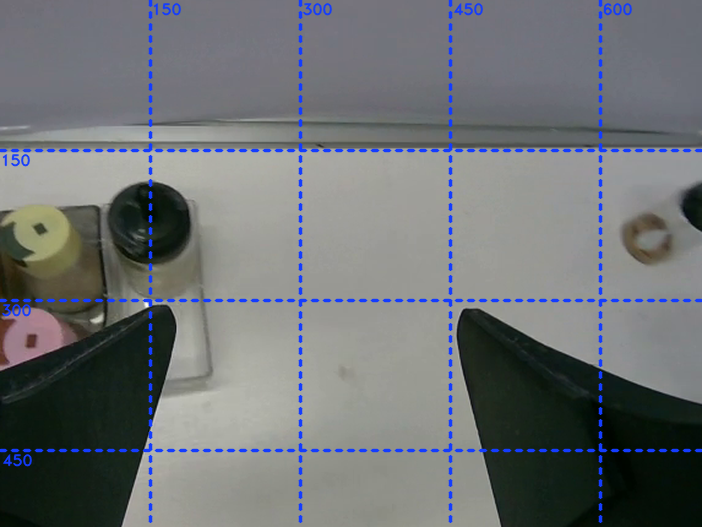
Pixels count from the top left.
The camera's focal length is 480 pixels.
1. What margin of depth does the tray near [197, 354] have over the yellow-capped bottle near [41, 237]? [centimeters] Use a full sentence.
Seen from the camera, the tray near [197, 354] lies further off than the yellow-capped bottle near [41, 237] by about 10.3 cm.
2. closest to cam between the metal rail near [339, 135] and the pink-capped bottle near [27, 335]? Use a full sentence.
Comparing the metal rail near [339, 135] with the pink-capped bottle near [27, 335], the nearer to the camera is the pink-capped bottle.
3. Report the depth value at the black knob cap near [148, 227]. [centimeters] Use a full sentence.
From the viewpoint of this photo, the black knob cap near [148, 227] is 35.6 cm away.
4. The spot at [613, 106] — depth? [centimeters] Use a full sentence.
The camera is separated from the spot at [613, 106] by 65.7 cm.
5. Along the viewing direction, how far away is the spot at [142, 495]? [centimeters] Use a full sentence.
The camera is separated from the spot at [142, 495] by 38.8 cm.
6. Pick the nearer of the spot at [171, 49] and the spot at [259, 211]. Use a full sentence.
Between the spot at [171, 49] and the spot at [259, 211], the one that comes first in depth is the spot at [171, 49].
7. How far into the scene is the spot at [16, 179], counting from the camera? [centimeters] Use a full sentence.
The depth of the spot at [16, 179] is 45.6 cm.
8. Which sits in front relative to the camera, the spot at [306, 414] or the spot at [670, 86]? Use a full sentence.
Of the spot at [306, 414] and the spot at [670, 86], the one in front from the camera's view is the spot at [306, 414].
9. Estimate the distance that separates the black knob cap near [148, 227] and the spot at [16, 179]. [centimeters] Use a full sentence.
The 3D distance between the black knob cap near [148, 227] and the spot at [16, 179] comes to 21.2 cm.
